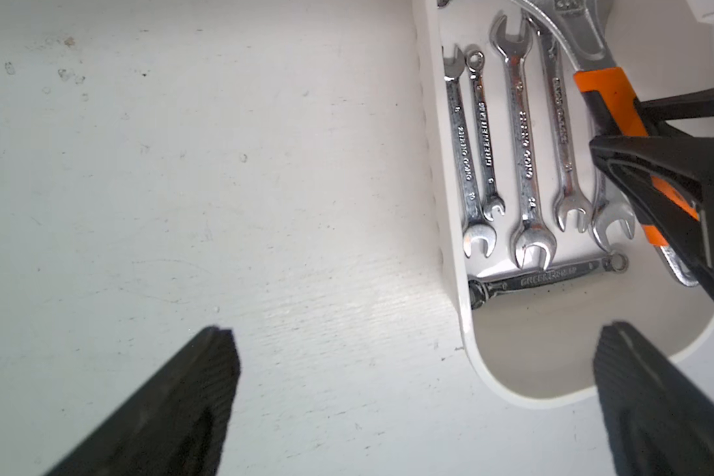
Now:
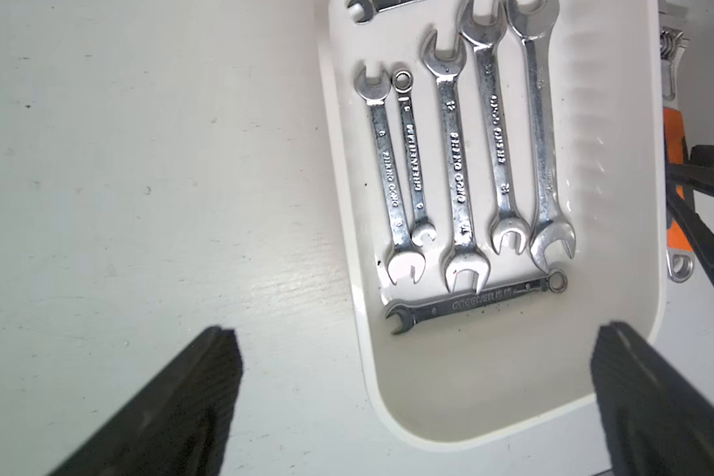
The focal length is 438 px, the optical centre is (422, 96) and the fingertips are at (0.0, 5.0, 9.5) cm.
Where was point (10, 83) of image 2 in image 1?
[130, 52]
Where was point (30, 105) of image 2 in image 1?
[146, 73]
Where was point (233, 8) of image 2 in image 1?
out of view
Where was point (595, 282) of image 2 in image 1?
[652, 265]
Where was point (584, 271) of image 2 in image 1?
[643, 253]
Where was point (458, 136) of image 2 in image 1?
[525, 114]
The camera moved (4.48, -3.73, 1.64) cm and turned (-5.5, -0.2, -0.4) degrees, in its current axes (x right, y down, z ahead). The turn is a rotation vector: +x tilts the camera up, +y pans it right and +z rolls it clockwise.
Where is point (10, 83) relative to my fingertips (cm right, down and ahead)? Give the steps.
In image 1: (130, 52)
Lens distortion: small
With the camera's turn undone = (130, 52) rotated by (5.5, 0.2, 0.4) degrees = (128, 7)
Disparity in x = 128 - 10 = 118 px
Pixels from centre = 128 - 422 = -294 px
Depth = (focal length * move right - pixels from centre * move ahead) / disparity = (438 * 4.48 - (-294) * 1.64) / 118 = (1962.24 - (-482.16)) / 118 = 2444.4 / 118 = 20.7 cm
Right of the camera = (x - centre x) * depth / focal length = (10 - 422) * 20.7 / 438 = -19.5 cm
Down from the camera = (y - centre y) * depth / focal length = (83 - 96) * 20.7 / 438 = -0.6 cm
Offset = (right, down, depth) - fingertips = (-19.5, -0.6, 20.7) - (0.0, 5.0, 9.5) = (-19.5, -5.6, 11.2) cm
Is that point where the fingertips would close? no
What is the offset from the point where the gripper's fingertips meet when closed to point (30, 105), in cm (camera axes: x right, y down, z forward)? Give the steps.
In image 1: (146, 73)
Lens distortion: small
With the camera's turn undone = (146, 73) rotated by (5.5, 0.2, 0.4) degrees = (146, 29)
Disparity in x = 146 - 30 = 116 px
Pixels from centre = 146 - 422 = -276 px
Depth = (focal length * move right - pixels from centre * move ahead) / disparity = (438 * 4.48 - (-276) * 1.64) / 116 = (1962.24 - (-452.64)) / 116 = 2414.88 / 116 = 20.8 cm
Right of the camera = (x - centre x) * depth / focal length = (30 - 422) * 20.8 / 438 = -18.6 cm
Down from the camera = (y - centre y) * depth / focal length = (105 - 96) * 20.8 / 438 = 0.4 cm
Offset = (right, down, depth) - fingertips = (-18.6, 0.4, 20.8) - (0.0, 5.0, 9.5) = (-18.6, -4.6, 11.3) cm
Is that point where the fingertips would close? no
